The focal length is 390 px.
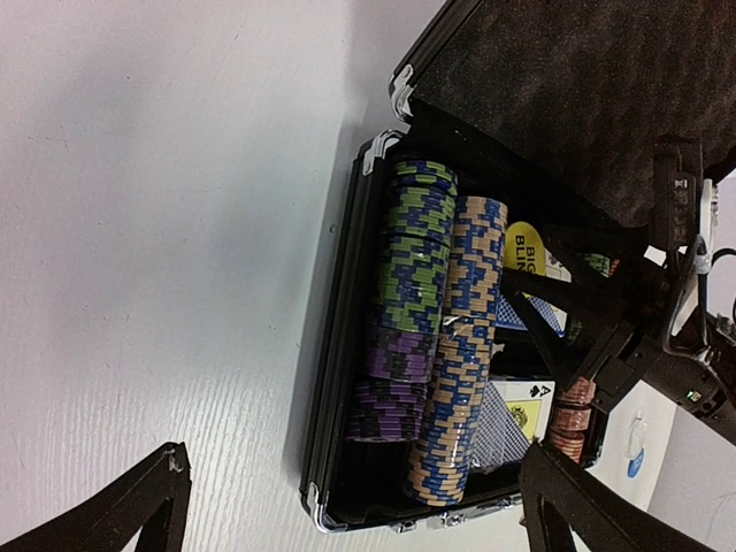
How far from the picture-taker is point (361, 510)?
17.6 cm

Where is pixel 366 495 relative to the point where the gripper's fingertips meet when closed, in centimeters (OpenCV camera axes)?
(0.5, 6.9, 9.5)

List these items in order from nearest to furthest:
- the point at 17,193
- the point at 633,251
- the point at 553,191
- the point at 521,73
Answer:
1. the point at 17,193
2. the point at 521,73
3. the point at 633,251
4. the point at 553,191

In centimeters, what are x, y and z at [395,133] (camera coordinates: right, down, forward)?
(1.9, -6.9, 19.1)

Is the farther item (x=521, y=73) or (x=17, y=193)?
(x=521, y=73)

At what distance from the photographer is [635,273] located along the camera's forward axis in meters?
0.190

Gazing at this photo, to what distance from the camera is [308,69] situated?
20.7 cm

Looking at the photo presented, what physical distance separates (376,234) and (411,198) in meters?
0.024

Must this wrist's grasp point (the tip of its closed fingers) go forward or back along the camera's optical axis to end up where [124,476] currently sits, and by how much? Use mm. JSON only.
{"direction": "back", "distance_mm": 24}

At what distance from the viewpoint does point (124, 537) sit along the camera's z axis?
0.191 feet

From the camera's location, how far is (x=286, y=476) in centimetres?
19.4

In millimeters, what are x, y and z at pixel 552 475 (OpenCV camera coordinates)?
(47, 49, 77)

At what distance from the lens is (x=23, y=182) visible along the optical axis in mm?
134

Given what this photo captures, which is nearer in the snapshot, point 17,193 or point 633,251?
point 17,193

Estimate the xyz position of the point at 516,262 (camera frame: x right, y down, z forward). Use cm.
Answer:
(10.2, -0.5, 23.7)

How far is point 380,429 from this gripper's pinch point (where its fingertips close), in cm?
8.6

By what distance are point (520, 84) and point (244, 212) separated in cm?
16.5

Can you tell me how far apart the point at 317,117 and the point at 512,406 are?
0.223 metres

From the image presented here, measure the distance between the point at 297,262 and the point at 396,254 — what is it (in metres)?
0.052

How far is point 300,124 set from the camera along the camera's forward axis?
20.4 centimetres

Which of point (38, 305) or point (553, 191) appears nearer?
point (38, 305)

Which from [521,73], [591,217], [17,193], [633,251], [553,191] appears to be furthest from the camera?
[591,217]

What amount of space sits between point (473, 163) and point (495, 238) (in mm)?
44

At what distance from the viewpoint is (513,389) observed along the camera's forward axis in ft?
0.798

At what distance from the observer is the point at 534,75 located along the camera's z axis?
7.23 inches

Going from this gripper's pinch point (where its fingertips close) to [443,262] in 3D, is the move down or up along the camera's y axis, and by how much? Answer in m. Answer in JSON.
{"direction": "up", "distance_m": 0.056}

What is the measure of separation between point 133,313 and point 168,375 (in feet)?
0.111
